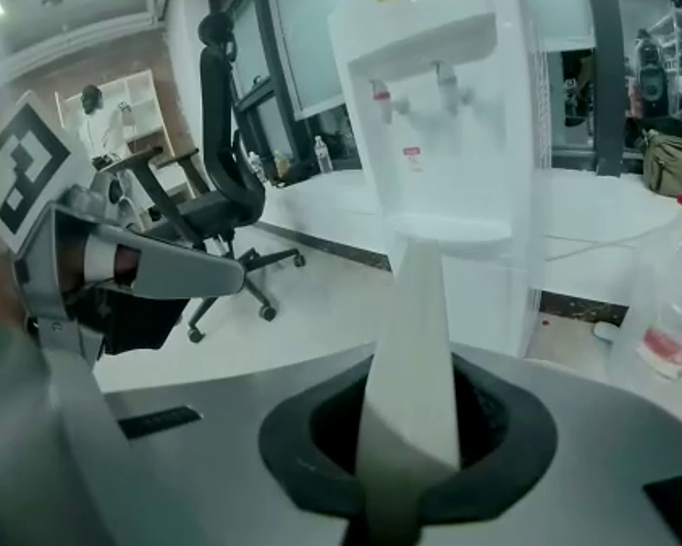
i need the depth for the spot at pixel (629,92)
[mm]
259

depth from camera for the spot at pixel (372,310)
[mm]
939

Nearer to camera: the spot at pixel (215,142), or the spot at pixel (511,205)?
spot at pixel (511,205)

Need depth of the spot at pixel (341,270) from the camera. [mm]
1241

